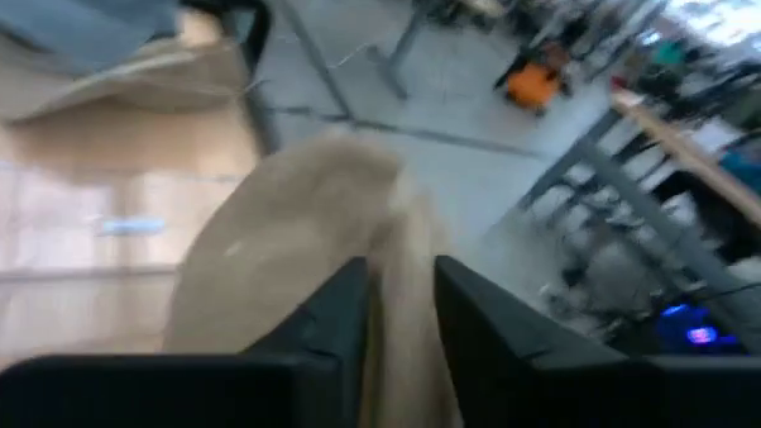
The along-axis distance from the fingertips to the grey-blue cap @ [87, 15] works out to 340 millimetres.
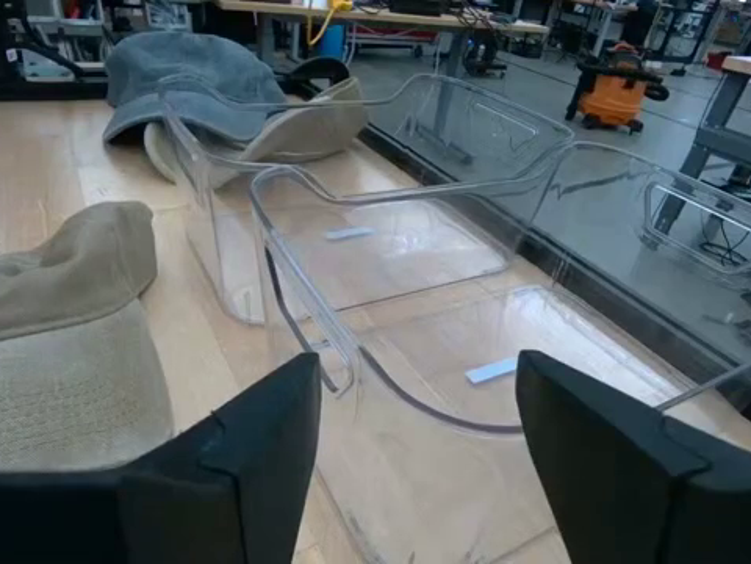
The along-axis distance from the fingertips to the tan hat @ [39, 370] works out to 108 millimetres.
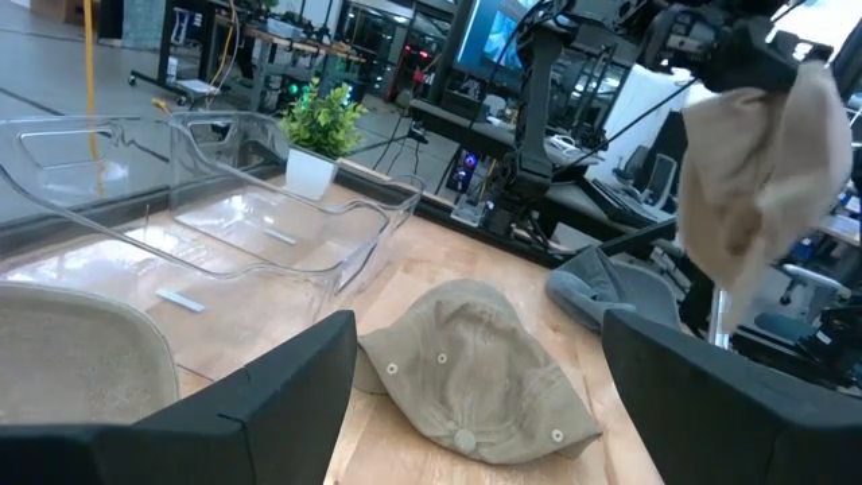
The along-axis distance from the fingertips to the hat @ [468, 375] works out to 172 millimetres.
